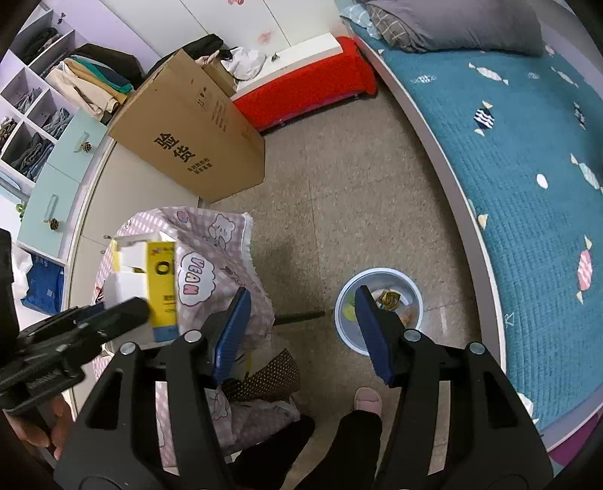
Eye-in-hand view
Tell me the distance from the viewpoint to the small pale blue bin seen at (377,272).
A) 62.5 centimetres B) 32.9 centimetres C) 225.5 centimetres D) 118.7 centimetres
A)
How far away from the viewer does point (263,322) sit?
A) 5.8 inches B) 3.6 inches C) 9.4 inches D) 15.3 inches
D)
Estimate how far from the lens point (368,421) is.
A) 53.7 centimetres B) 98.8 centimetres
A)
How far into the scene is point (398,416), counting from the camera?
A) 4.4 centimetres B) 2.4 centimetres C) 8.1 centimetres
A)
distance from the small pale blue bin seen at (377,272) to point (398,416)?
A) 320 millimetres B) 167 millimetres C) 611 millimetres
C)
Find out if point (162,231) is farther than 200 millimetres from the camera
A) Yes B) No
A)
